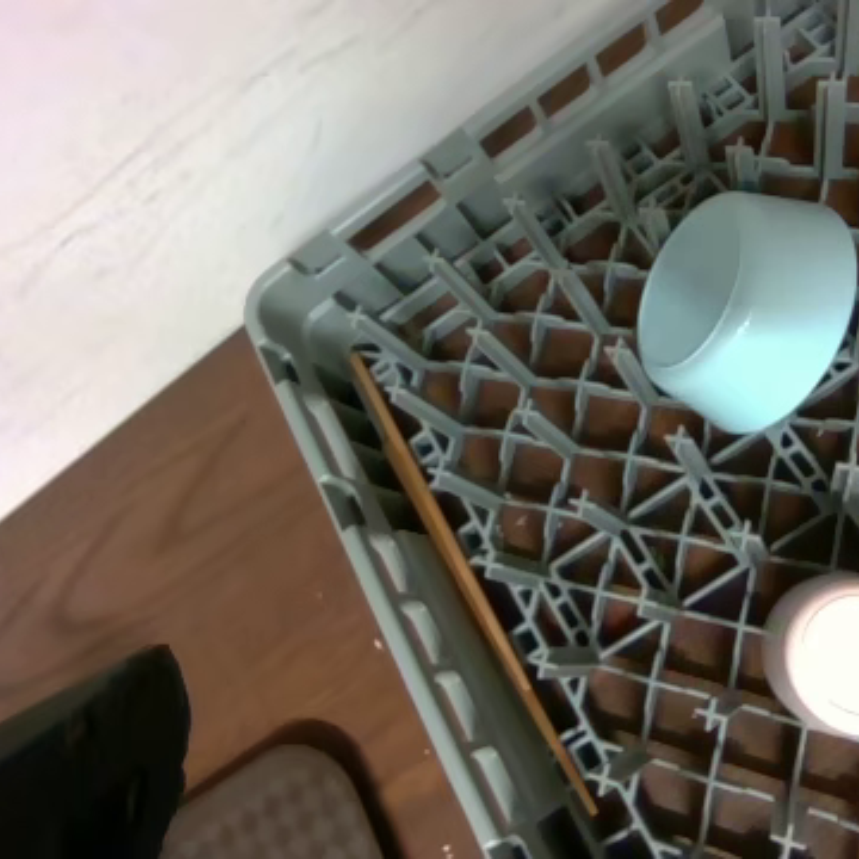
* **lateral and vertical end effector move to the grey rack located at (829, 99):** Right 13.9 centimetres, then up 6.0 centimetres
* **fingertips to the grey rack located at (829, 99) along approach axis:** 34.3 centimetres
